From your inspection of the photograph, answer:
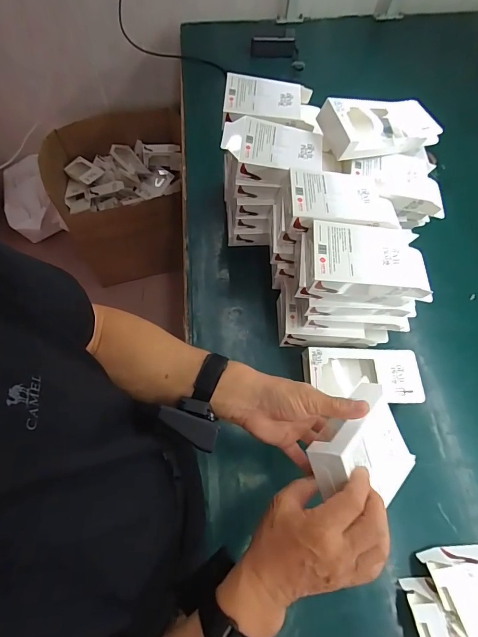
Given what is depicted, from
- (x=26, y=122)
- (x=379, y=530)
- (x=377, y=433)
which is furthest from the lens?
(x=26, y=122)

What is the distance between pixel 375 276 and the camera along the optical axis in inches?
19.18

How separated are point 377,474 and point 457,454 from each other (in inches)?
12.04

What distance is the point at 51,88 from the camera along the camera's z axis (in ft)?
4.50

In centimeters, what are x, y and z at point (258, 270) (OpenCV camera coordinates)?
(5.3, -13.7, 102.7)

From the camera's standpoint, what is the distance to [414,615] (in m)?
0.50

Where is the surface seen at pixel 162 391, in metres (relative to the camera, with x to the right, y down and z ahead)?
(-0.088, 0.083, 0.407)

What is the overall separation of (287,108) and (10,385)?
62.0 centimetres

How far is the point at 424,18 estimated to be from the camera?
47.10 inches

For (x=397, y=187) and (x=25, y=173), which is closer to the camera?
(x=397, y=187)

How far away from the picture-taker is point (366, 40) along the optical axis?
1258 mm

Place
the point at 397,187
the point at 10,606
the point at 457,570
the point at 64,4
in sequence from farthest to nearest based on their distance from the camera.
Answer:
the point at 64,4 > the point at 397,187 > the point at 457,570 > the point at 10,606

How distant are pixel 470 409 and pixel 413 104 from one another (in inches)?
21.74

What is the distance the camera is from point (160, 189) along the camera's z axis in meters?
1.64

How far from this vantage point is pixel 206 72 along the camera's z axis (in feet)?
3.52

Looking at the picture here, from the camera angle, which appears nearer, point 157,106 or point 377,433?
point 377,433

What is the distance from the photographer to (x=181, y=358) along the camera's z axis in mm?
412

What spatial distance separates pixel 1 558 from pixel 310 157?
2.018 feet

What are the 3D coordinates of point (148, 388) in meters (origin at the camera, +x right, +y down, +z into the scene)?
(-0.105, 0.080, 0.409)

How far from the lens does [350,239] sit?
0.51m

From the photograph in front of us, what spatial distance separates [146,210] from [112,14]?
614mm

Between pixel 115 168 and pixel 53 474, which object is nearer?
pixel 53 474

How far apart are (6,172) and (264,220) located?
1464mm
